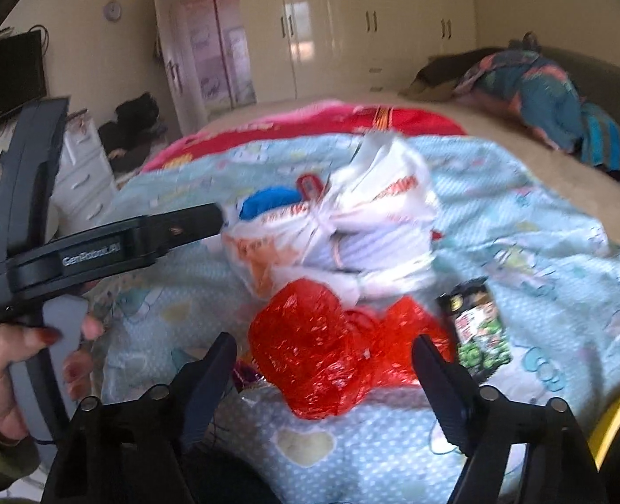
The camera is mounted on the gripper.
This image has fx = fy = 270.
Q1. Can you tell how far pixel <427, 455> is from the camera?
A: 191 mm
B: 122 mm
A1. B: 122 mm

Q2. Could you estimate how far pixel <395, 332> is from the camera?
A: 171 mm
B: 314 mm
A2. A: 171 mm

Q3. i need the depth for pixel <479, 58>
A: 6572 mm
B: 954 mm
C: 3454 mm
D: 1815 mm
A3. B: 954 mm

Q4. Which object lies further away from the lens, pixel <313, 138> or pixel <228, 219>?
A: pixel <228, 219>
B: pixel <313, 138>
A4. B: pixel <313, 138>

Q5. Estimate how far pixel <313, 138> lies from pixel <228, 219> in the physical scene.
A: 310 mm
B: 158 mm
A5. A: 310 mm

Q6. Camera distance of pixel <302, 323>?
A: 121 mm
B: 79 mm
A6. A: 121 mm

